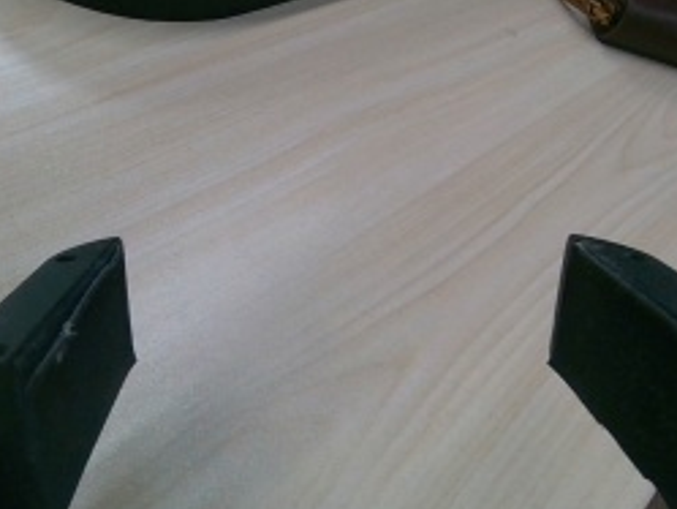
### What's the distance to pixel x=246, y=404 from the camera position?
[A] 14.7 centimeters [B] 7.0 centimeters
A

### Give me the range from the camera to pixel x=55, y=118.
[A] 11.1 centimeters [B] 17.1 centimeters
B

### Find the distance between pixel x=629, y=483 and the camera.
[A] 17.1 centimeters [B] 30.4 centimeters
A

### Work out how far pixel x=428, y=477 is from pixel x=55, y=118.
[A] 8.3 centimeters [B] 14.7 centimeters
B

